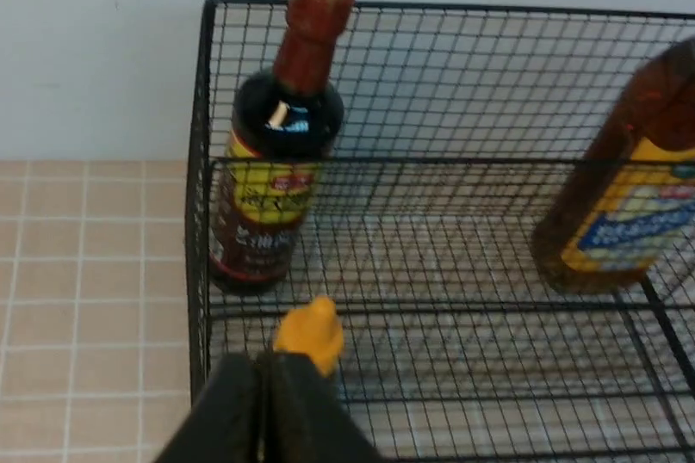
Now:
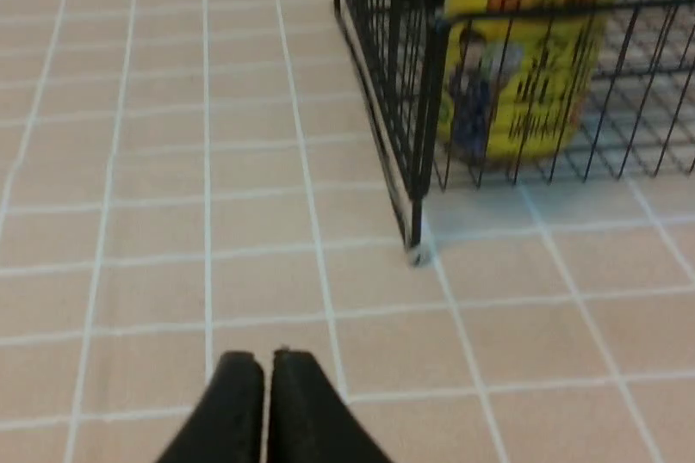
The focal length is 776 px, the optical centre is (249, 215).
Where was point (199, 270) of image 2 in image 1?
out of view
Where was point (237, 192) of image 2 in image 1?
[87, 447]
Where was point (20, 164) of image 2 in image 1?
out of view
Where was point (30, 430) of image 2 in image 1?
out of view
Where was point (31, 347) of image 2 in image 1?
out of view
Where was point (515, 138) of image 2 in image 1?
hidden
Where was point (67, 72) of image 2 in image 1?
out of view
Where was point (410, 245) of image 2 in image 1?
out of view
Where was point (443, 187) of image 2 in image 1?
hidden
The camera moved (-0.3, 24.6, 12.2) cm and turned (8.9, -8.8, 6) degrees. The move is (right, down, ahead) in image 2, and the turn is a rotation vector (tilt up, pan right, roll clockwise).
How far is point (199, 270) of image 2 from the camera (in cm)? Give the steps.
In image 1: out of view, so can't triangulate
Depth ≈ 32.6 cm
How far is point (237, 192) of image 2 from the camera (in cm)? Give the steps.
In image 1: (87, 447)
Lens distortion: small
With the camera's turn undone = (87, 447) rotated by (-8.9, 8.8, -6) degrees = (235, 591)
Shift in y = 591 - 192 = 399 px
Pixels from centre = 591 - 215 = 376 px
Depth = (focal length × move down - pixels from centre × move ahead) / shift = (776 × 24.6 - 376 × 12.2) / 399 = (19089.6 - 4587.2) / 399 = 14502.4 / 399 = 36.3 cm
